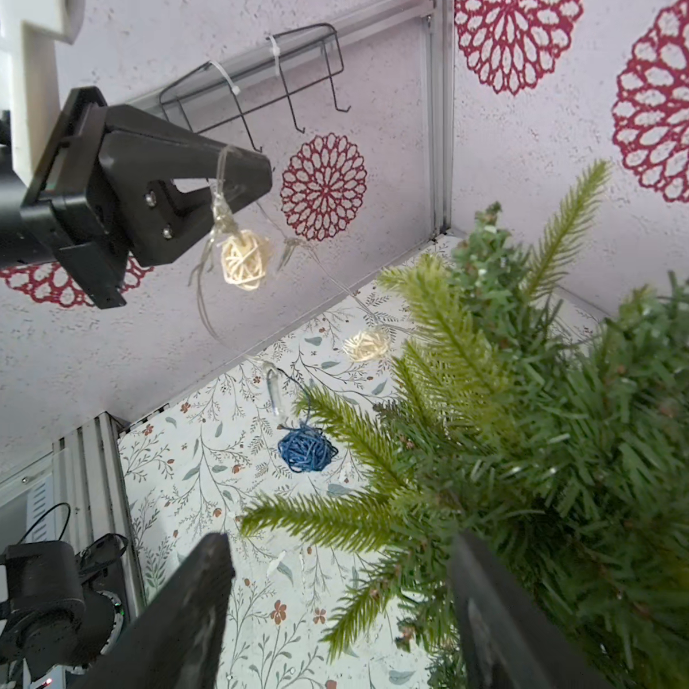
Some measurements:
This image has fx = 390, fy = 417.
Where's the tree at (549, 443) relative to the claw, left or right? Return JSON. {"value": "right"}
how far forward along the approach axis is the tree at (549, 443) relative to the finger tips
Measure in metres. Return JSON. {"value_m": 0.05}
